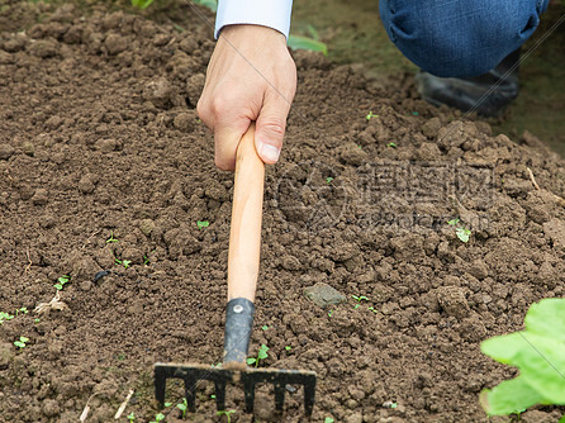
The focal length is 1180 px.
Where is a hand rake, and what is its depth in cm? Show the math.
Position in the image: (240, 305)
Opposite edges: (222, 409), (252, 126)
Apparent size = √((252 − 222)² + (409 − 126)²) = 285 px
Physical size ≈ 28.4 cm
Depth = focal length × physical size ÷ apparent size = 1180 × 28.4 ÷ 285 = 117.6 cm
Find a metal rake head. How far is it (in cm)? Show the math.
Position in the image: (233, 378)
Opposite edges: (153, 378), (314, 389)
Apparent size = √((314 − 153)² + (389 − 378)²) = 161 px
Physical size ≈ 15.5 cm
Depth = focal length × physical size ÷ apparent size = 1180 × 15.5 ÷ 161 = 113.6 cm
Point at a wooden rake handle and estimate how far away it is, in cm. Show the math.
Position in the image: (246, 220)
Opposite edges: (241, 298), (252, 123)
Apparent size = √((252 − 241)² + (298 − 123)²) = 175 px
Physical size ≈ 17.7 cm
Depth = focal length × physical size ÷ apparent size = 1180 × 17.7 ÷ 175 = 119.3 cm
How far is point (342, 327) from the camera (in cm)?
126.7
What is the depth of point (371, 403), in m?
1.199
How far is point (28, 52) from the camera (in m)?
1.638
